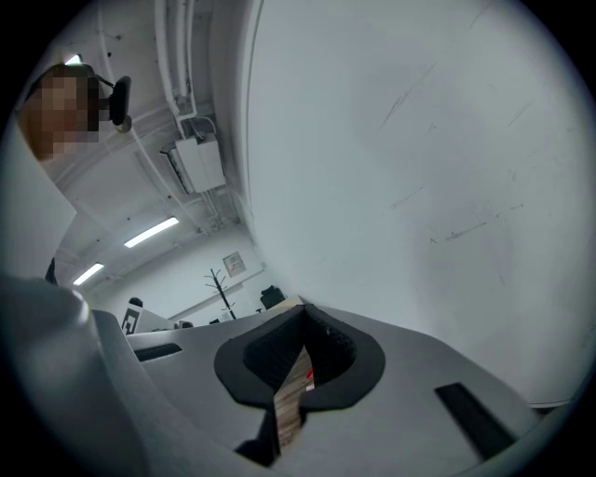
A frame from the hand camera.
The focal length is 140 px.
<question>Which of these two is further from the camera: the point at (207, 277), the point at (235, 218)?</question>
<answer>The point at (235, 218).</answer>
<question>Give me the range from the camera to the point at (370, 276).</question>
<answer>50 cm.</answer>
<question>What is the Euclidean distance between the point at (207, 277) and the point at (370, 276)?</question>
<answer>369 cm.</answer>
